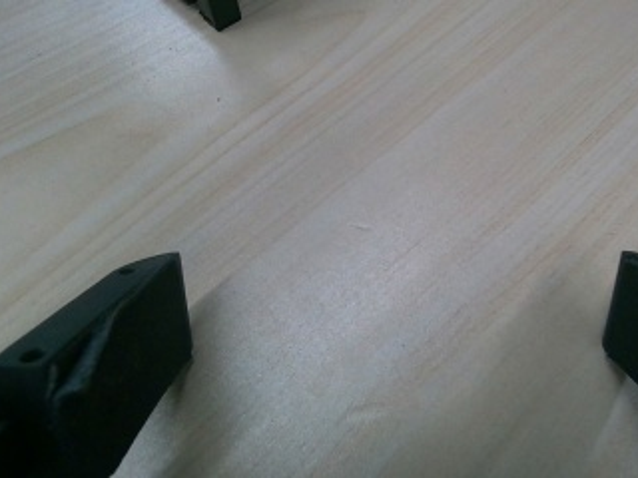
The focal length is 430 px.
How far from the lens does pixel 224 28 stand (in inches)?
7.64

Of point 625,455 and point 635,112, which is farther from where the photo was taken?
point 635,112

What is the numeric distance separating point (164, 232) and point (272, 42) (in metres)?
0.097

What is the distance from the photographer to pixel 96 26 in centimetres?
20.3

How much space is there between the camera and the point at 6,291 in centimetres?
13.8

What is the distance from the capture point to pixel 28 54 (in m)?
0.195

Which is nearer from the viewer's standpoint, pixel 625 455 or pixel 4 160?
pixel 625 455

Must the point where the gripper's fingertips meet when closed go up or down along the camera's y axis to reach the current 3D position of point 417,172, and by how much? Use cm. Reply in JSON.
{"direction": "up", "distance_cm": 3.1}

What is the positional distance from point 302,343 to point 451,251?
54mm

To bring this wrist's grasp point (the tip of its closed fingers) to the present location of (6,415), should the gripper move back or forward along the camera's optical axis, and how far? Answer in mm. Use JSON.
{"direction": "back", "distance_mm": 50}

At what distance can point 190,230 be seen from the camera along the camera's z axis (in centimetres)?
14.4

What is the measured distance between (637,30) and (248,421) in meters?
0.209

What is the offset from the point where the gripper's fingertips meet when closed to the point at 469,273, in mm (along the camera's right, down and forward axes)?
(28, 3, 18)

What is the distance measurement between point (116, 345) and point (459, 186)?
0.113 meters

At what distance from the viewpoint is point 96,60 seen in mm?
188

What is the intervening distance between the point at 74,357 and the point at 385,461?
7.8cm

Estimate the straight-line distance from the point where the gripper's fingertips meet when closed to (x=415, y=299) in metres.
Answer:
0.021

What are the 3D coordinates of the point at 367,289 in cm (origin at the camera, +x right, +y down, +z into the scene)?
(1.5, 1.5, 12.9)

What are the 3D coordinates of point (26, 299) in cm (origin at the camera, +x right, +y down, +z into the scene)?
(-8.7, 1.8, 13.6)

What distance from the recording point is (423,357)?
12.0 cm

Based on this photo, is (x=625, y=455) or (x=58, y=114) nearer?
(x=625, y=455)

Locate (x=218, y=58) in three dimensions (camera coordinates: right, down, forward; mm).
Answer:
(-42, -75, 184)

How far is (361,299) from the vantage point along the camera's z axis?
12.8cm

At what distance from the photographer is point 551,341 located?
0.118 m

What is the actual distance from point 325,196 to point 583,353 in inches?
3.58
